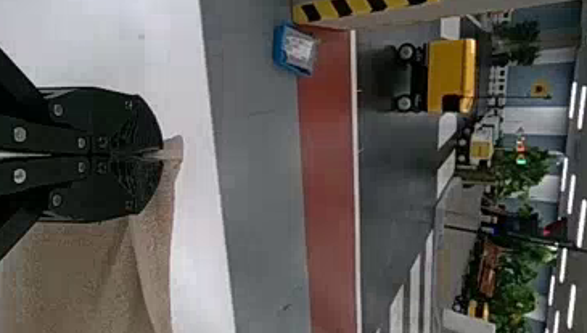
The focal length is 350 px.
Point [563, 235] sits deeper in the scene than point [299, 280], by 305 cm.
Point [510, 264] sits deeper in the scene than point [291, 94], by 939 cm.
Point [393, 49] sits deeper in the scene than point [156, 103], by 332 cm.
From where the picture was taken, point [316, 129] is about 239 cm away.
Measured in 3D, the distance from point [156, 103] to point [299, 280] is 215 cm.
